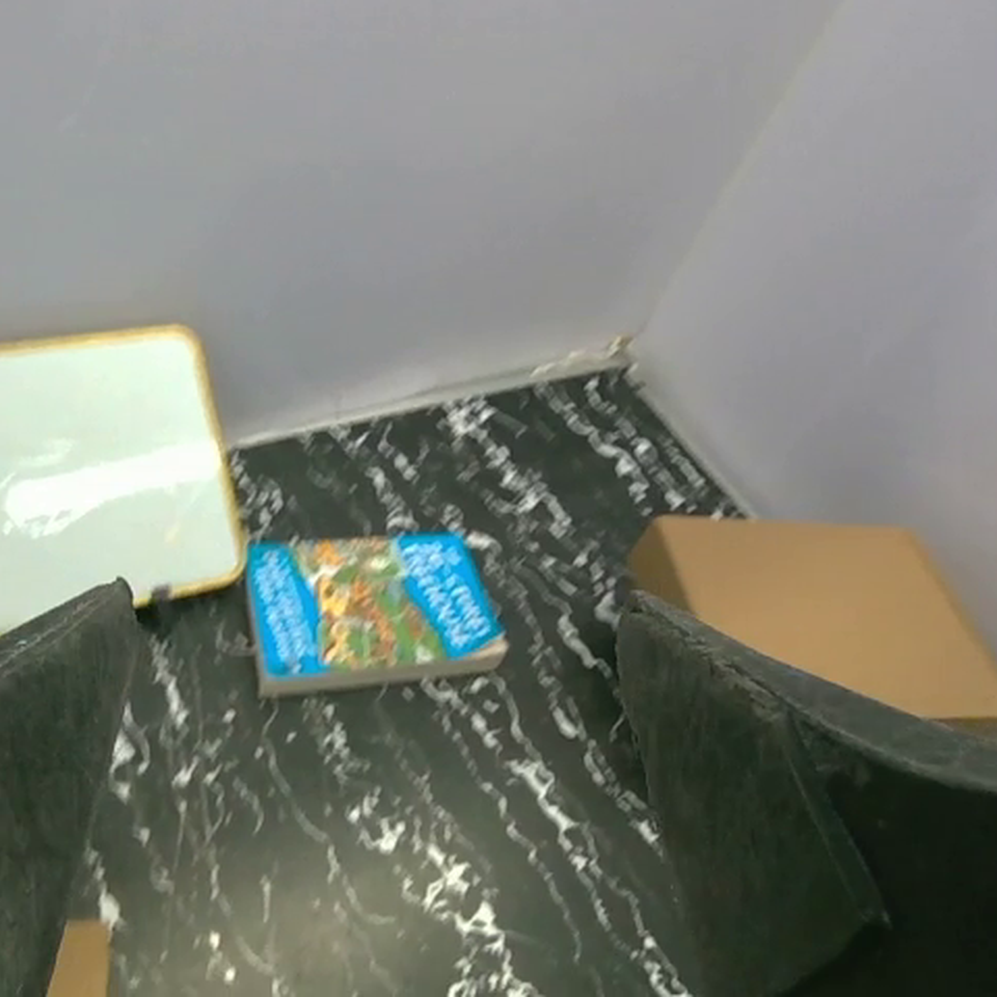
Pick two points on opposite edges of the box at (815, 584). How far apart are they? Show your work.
Actual span ~ 29.2 cm
Edge pixels: (655, 520), (989, 654)
Apparent span = sqrt((989 - 655)**2 + (654 - 520)**2) = 360 px
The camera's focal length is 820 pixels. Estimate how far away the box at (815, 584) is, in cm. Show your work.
Distance = focal length * actual span / apparent span = 820 * 29.2 / 360 = 66.5 cm
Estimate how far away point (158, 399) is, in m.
0.65
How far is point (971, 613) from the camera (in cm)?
75.0
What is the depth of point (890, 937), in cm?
6.9
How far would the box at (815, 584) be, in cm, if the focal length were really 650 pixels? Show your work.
Distance = focal length * actual span / apparent span = 650 * 29.2 / 360 = 52.7 cm
